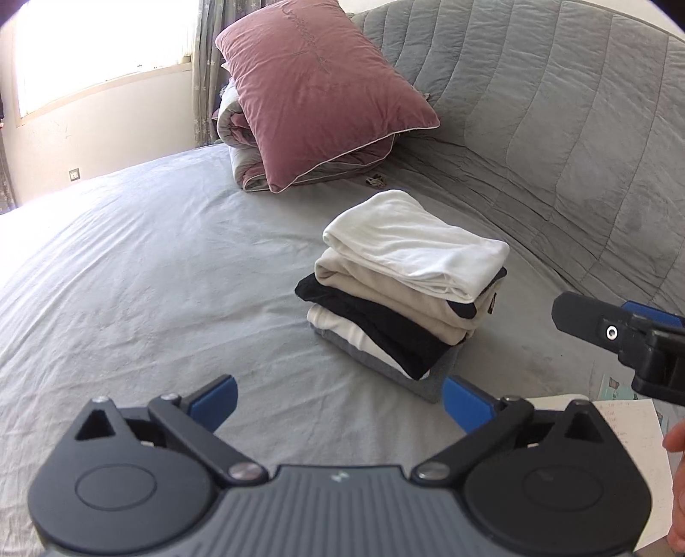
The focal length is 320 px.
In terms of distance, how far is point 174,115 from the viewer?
170.7 cm

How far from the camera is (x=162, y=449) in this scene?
0.201 feet

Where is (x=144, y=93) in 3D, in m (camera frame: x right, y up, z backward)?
(-1.324, 1.419, -1.522)

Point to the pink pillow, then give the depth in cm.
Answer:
(317,90), 56.5 cm

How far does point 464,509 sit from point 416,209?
374mm

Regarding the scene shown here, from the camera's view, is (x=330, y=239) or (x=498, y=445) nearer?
(x=498, y=445)

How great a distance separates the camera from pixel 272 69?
574 millimetres

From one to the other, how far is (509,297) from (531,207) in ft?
0.810

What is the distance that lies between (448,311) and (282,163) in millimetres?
534

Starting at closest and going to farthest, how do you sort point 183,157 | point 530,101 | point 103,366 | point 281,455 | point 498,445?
point 498,445, point 281,455, point 103,366, point 530,101, point 183,157

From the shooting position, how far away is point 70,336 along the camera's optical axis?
375 millimetres

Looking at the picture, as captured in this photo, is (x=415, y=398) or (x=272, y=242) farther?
(x=272, y=242)

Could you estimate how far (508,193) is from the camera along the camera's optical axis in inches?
24.38

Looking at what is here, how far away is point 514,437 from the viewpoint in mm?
73

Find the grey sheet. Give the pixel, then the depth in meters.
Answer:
(150,266), 0.522 meters

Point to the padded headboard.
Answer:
[557,129]

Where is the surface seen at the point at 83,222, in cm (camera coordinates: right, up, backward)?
(-72.5, 22.7, -66.9)

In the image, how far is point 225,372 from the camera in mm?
365

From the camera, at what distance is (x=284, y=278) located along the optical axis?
505mm

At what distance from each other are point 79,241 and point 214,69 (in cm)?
166.9
